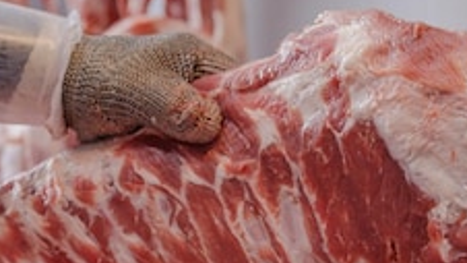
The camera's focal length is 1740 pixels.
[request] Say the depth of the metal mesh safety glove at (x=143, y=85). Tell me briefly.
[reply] Its depth is about 4.0 ft.
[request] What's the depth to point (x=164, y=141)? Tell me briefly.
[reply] Looks like 4.0 ft.
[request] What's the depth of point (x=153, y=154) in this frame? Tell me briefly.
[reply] Estimated at 4.0 ft.
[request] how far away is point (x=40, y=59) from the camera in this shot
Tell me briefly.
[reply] I'd estimate 4.2 ft.
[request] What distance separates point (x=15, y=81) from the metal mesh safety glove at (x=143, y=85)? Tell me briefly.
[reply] Roughly 0.4 ft in a straight line.
